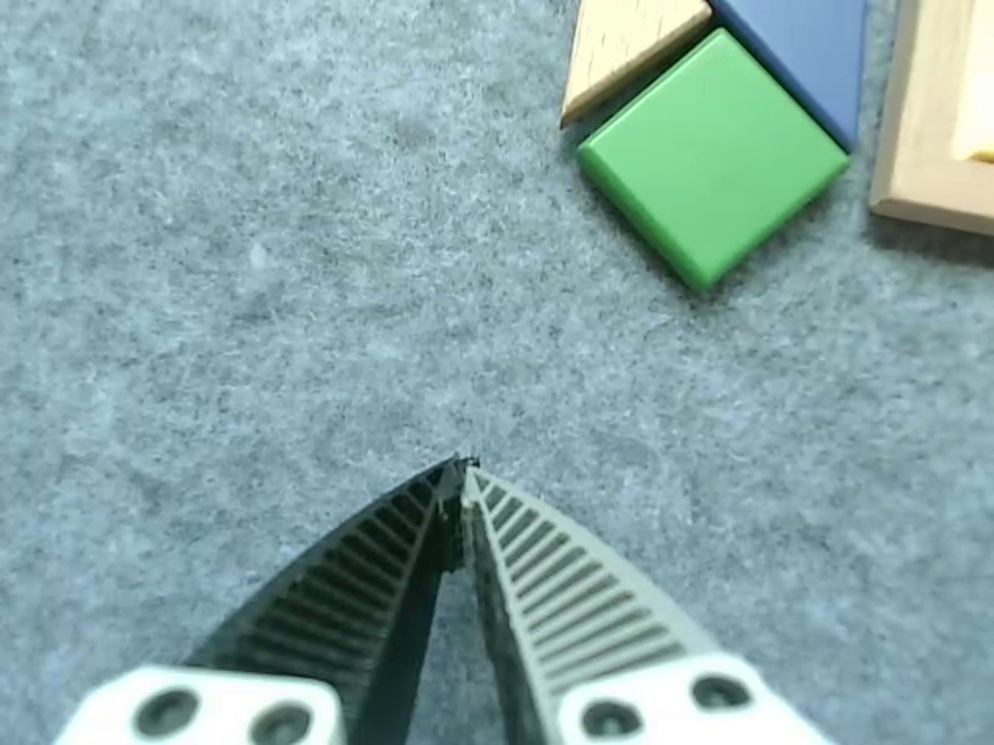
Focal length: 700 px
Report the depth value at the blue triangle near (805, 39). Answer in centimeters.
12.8 cm.

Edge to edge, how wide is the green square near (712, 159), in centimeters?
3.6 cm.

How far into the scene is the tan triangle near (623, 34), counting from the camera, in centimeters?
13.0 cm.

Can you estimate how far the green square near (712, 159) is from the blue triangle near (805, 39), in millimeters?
28 mm.

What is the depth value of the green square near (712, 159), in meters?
0.127 m.

